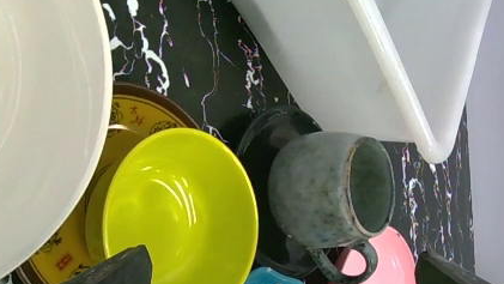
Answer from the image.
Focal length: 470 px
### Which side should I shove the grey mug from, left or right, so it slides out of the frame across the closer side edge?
Left.

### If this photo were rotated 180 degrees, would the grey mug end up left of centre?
Yes.

